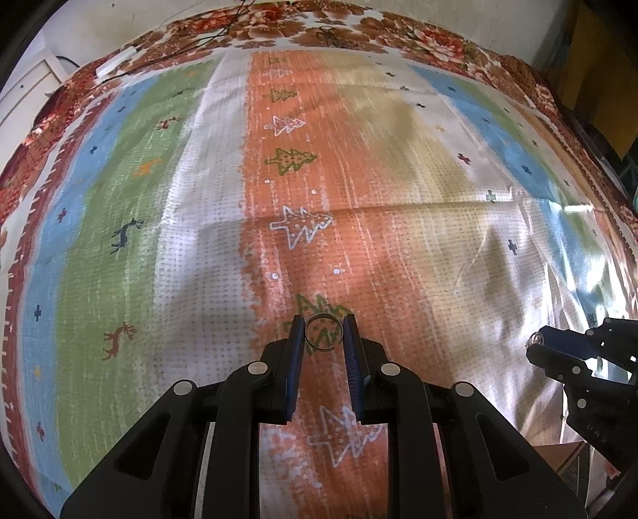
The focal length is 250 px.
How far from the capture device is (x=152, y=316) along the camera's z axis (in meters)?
0.126

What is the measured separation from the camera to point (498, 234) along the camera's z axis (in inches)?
7.31

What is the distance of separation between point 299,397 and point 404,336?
7.3 cm

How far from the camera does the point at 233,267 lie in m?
0.149

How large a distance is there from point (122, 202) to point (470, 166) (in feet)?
1.164

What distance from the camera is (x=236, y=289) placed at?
144mm

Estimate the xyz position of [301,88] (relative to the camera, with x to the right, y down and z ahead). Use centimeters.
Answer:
(-2.9, -23.0, 26.1)

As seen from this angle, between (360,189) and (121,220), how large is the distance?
205 mm

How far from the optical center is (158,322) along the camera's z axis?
0.412 ft

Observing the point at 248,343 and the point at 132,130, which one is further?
the point at 132,130

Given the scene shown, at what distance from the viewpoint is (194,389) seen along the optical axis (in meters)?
0.064

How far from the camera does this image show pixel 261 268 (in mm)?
152

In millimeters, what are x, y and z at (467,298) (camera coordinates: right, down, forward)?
(106, 26, 158)

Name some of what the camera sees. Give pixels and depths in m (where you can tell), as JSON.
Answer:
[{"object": "striped woven cloth", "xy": [398, 248], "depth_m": 0.170}, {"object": "thin open wire ring", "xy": [323, 333]}]

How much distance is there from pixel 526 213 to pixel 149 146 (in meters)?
0.427

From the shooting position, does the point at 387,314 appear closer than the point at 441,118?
Yes

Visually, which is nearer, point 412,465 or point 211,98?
point 412,465

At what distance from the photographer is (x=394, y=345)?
0.139 m
